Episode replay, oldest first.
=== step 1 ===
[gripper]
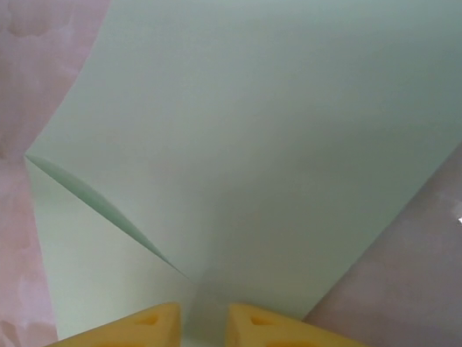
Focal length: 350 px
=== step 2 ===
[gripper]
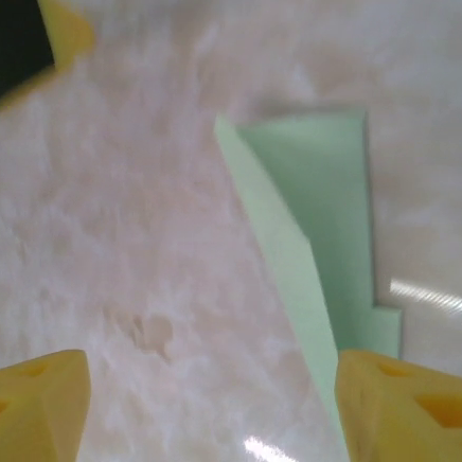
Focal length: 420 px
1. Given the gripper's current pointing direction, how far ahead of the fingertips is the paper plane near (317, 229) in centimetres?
About 12.1 cm along the axis.
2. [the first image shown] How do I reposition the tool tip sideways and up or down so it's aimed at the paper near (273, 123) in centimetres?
Slide 1.6 cm right and 5.0 cm up.
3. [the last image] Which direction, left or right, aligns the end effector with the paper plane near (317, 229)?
That's right.
